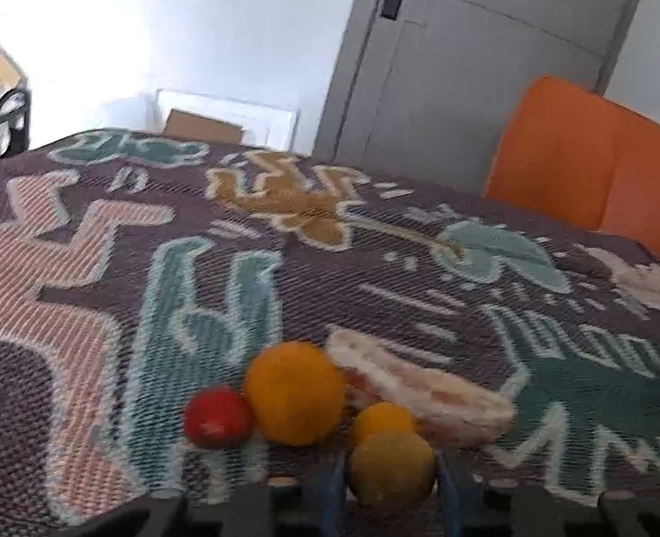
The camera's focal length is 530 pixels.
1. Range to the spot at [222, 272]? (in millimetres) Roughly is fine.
274
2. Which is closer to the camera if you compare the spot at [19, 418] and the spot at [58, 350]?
spot at [19, 418]
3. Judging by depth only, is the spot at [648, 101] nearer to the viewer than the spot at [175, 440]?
no
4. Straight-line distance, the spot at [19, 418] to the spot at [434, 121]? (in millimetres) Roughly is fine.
1627
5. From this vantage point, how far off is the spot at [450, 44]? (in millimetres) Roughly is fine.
1525
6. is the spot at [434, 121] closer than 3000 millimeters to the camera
yes
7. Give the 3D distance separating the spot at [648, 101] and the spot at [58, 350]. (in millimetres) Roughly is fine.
1626
